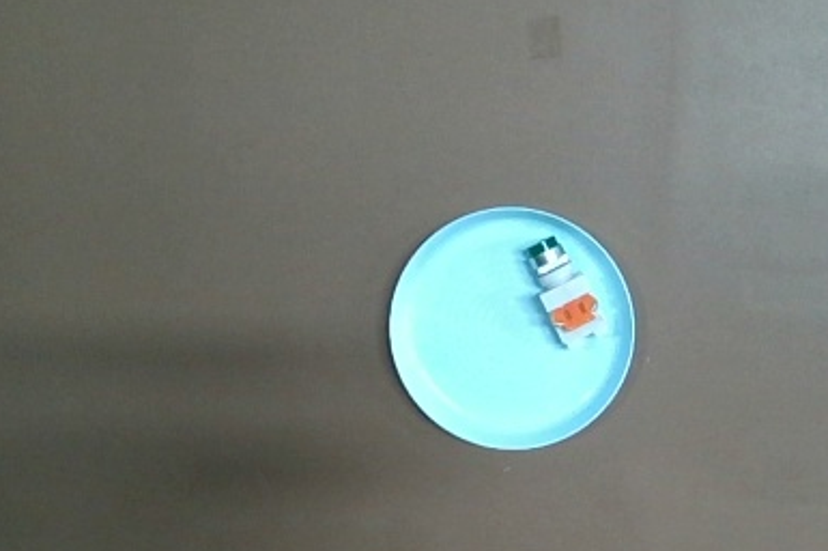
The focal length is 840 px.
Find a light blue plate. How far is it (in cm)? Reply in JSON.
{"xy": [482, 360], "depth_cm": 63.8}
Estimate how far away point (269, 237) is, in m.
0.636
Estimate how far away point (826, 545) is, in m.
0.649
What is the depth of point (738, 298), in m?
0.623
